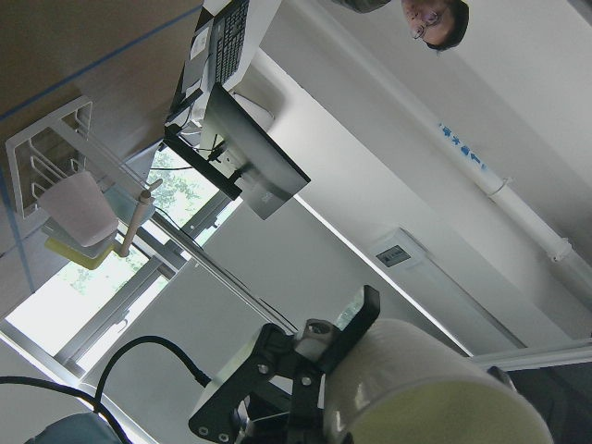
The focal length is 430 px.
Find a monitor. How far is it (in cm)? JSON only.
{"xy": [237, 156], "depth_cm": 117.5}
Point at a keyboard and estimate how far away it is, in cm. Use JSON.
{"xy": [227, 39], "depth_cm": 120.9}
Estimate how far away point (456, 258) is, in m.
2.593
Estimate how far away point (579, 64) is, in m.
2.220
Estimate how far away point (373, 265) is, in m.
3.088
